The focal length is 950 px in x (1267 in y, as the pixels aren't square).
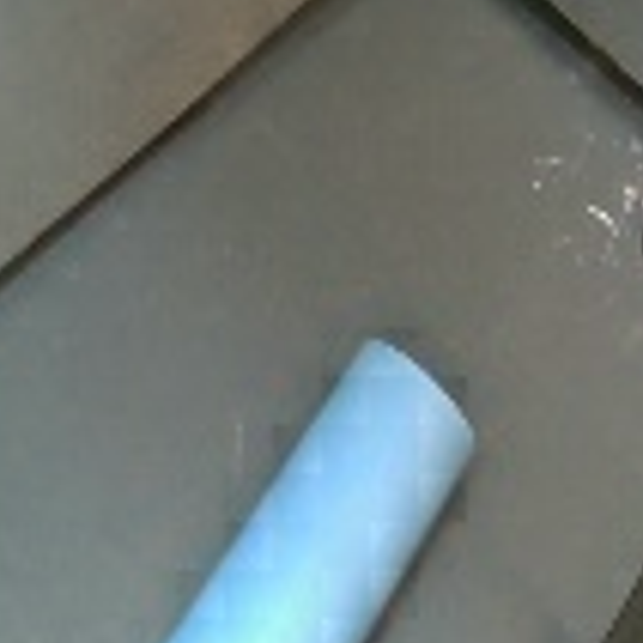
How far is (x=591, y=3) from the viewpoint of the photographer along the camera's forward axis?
1.165 feet

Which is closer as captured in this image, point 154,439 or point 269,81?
point 154,439

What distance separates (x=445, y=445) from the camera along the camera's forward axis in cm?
28.1

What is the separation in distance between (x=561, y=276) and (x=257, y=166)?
11.5cm

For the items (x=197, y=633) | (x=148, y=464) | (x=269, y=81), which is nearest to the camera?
(x=197, y=633)

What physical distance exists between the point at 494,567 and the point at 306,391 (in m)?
0.074

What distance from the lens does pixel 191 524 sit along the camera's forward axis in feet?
0.996

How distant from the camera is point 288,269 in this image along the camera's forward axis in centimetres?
33.7

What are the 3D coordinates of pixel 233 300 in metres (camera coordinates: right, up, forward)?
(-0.030, 0.006, 0.333)

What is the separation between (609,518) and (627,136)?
0.377ft

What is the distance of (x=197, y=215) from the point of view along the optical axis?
34.9 cm

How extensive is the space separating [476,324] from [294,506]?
8.6 cm

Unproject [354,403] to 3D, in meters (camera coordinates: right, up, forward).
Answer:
(0.010, -0.018, 0.285)

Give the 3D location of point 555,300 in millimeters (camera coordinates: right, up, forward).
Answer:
(81, 6, 323)

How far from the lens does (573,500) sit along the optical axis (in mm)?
296

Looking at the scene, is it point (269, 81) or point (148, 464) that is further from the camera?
point (269, 81)

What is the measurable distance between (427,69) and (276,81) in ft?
0.196

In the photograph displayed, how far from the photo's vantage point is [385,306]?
12.93 inches

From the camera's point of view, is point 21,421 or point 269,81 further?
point 269,81

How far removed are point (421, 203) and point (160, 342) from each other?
9.9 cm

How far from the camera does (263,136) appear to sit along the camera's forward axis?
36.0 centimetres

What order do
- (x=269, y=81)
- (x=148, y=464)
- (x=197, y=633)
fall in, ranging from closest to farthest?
1. (x=197, y=633)
2. (x=148, y=464)
3. (x=269, y=81)

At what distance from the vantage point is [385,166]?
0.351 m
